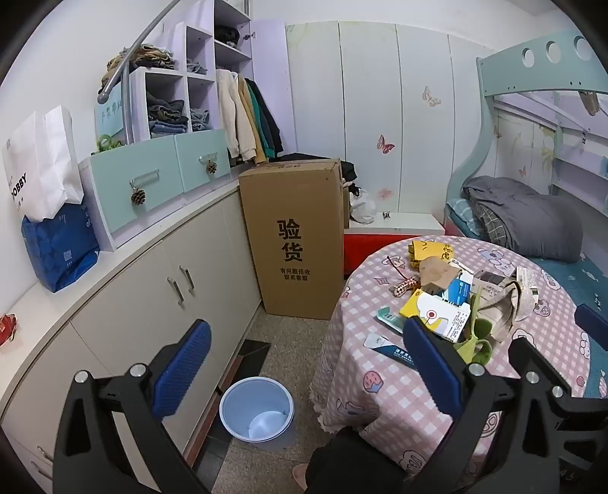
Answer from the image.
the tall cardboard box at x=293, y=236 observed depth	1089 millimeters.
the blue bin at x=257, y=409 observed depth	786 millimeters.
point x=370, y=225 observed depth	1456 millimeters.
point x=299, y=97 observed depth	1354 millimeters.
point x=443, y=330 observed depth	255 millimeters.
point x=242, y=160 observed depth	1208 millimeters.
